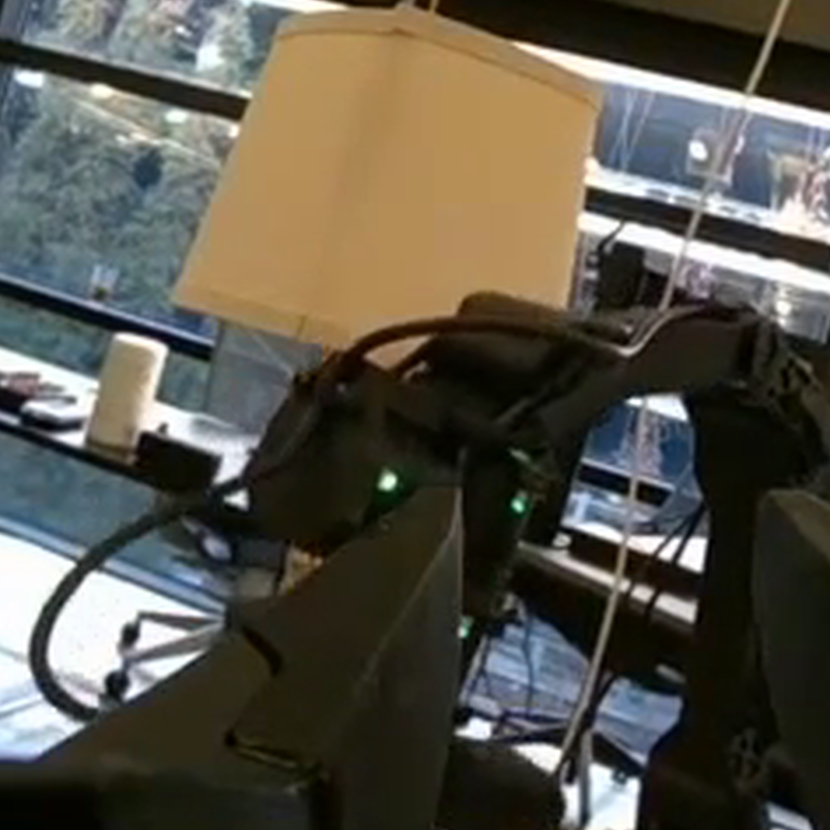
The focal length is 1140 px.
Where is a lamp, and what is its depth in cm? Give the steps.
Pixel: (400, 187)
Edge pixels: (238, 141), (574, 237)
Apparent span = √((574 − 238)² + (237 − 141)²) = 349 px
True span ≈ 22.0 cm
Distance = focal length × true span / apparent span = 1140 × 22.0 / 349 = 71.9 cm
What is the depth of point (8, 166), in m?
4.20
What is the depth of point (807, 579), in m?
0.09
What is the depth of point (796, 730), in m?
0.09
